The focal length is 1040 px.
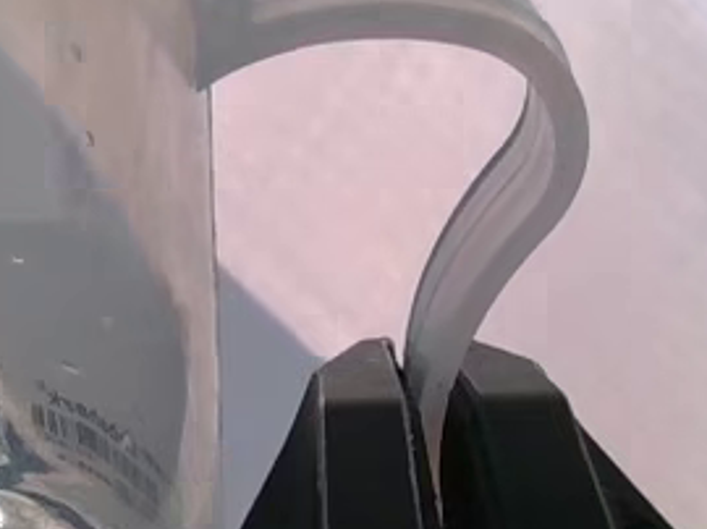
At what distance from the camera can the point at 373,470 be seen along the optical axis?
7.3 centimetres

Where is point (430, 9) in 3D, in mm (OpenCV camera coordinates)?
(5, -18, 73)

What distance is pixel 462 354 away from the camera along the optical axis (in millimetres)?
84

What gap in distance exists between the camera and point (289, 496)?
0.072 m

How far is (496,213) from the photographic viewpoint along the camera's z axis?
72 mm

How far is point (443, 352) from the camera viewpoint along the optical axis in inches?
3.23

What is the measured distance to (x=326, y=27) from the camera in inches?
2.88

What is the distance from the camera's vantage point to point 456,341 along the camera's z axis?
0.080 meters

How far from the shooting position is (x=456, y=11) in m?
0.072

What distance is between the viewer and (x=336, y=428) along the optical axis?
74mm
